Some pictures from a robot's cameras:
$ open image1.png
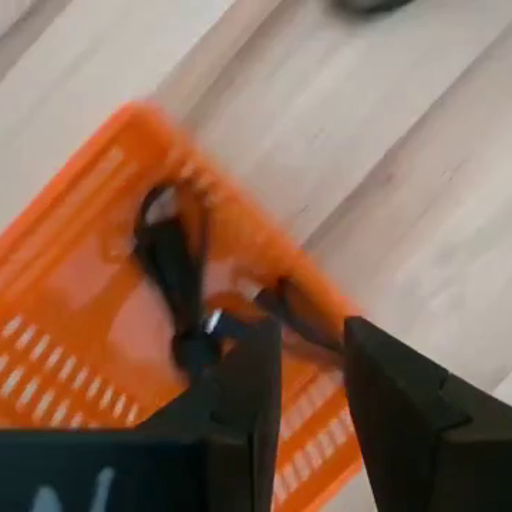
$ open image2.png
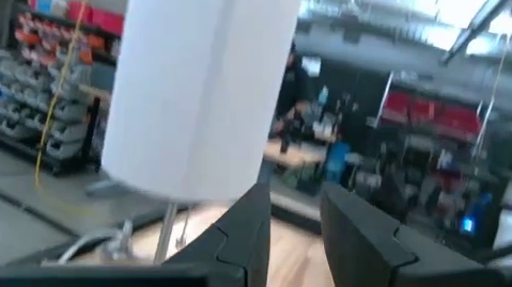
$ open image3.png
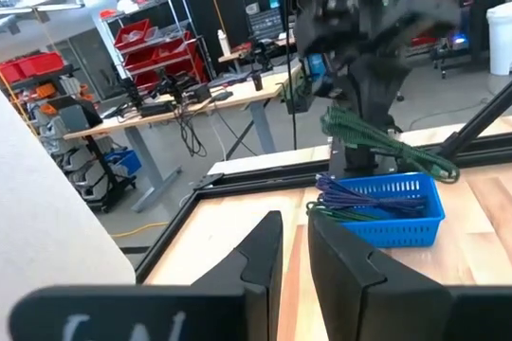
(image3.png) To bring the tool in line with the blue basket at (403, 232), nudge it right.
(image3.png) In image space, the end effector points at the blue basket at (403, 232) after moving down.
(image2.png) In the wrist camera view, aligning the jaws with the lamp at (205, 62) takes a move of 59 mm to the left and 19 mm up.
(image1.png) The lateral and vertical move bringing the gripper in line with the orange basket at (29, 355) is 109 mm to the left and 43 mm down.
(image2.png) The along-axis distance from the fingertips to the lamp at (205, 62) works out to 184 mm.
